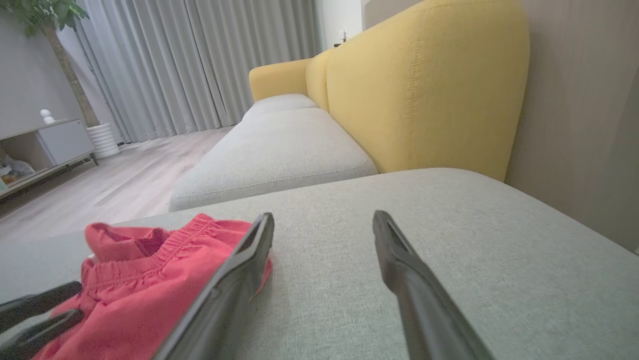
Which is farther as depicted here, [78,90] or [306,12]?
[306,12]

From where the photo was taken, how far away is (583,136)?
1.548 feet

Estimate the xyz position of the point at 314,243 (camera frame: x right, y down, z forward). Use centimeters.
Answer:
(-0.7, 5.1, 29.1)

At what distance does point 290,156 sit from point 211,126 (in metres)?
3.358

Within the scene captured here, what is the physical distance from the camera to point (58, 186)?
2.053 meters

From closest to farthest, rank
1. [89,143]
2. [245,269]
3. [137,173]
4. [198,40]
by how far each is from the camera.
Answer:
[245,269] < [137,173] < [89,143] < [198,40]

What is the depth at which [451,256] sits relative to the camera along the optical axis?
0.824ft

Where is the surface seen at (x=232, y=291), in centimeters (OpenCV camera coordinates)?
(-2.6, 2.7, 7.2)

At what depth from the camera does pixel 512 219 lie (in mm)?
299

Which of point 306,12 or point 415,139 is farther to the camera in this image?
point 306,12

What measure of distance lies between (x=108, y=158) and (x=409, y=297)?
3.648 meters

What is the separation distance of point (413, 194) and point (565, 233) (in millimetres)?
180

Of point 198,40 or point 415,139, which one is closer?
point 415,139

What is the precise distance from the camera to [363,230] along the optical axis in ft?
0.995

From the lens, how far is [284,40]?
321.2 centimetres

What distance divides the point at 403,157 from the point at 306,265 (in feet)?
1.518

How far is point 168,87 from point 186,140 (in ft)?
2.965

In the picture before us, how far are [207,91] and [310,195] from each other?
361.6 centimetres

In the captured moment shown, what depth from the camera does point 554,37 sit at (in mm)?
486

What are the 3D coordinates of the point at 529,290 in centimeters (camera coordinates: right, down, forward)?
(18.2, 7.8, 20.7)

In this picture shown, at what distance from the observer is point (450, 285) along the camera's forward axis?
0.221 meters

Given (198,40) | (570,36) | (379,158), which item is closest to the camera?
(570,36)

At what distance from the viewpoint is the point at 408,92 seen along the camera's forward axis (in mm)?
549
